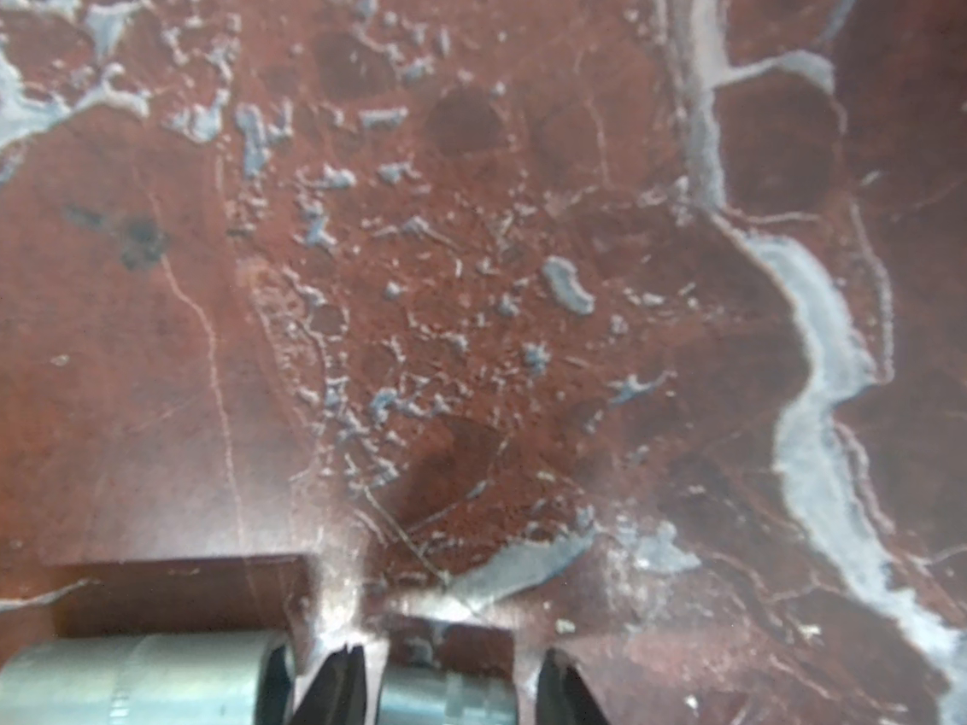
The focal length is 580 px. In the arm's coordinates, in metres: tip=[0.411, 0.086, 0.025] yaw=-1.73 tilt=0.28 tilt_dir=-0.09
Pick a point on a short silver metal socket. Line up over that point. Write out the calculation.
Short silver metal socket: at (443, 722)
Spot straight below the gripper: (447, 679)
Offset right in the image ~ 0.000 m
Offset up in the image ~ -0.005 m
Image right, in the arm's axes = (cos(yaw), sin(yaw)) = (cos(-1.73), sin(-1.73)) = (-0.159, -0.987)
Image up, in the arm's axes = (-sin(yaw), cos(yaw)) = (0.987, -0.159)
Move = offset right * image right + offset up * image up = 0.000 * (-0.159, -0.987) + (-0.005) * (0.987, -0.159) = (-0.005, 0.001) m
Target = tip + move = (0.411, 0.086) + (-0.005, 0.001) = (0.406, 0.087) m
Length of the move = sqrt((-0.005)**2 + 0.001**2) = 0.005 m
Already lined up (within 0.02 m)? 0.005 < 0.02, so yes
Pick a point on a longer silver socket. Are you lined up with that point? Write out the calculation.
Longer silver socket: at (126, 713)
Spot straight below the gripper: (447, 679)
Offset right in the image ~ -0.051 m
Offset up in the image ~ -0.003 m
Image right, in the arm's axes = (cos(yaw), sin(yaw)) = (cos(-1.73), sin(-1.73)) = (-0.159, -0.987)
Image up, in the arm's axes = (-sin(yaw), cos(yaw)) = (0.987, -0.159)
Move = offset right * image right + offset up * image up = -0.051 * (-0.159, -0.987) + (-0.003) * (0.987, -0.159) = (0.005, 0.051) m
Target = tip + move = (0.411, 0.086) + (0.005, 0.051) = (0.416, 0.137) m
Length of the move = sqrt(0.005**2 + 0.051**2) = 0.051 m
Lined up (within 0.02 m)? 0.051 >= 0.02, so no
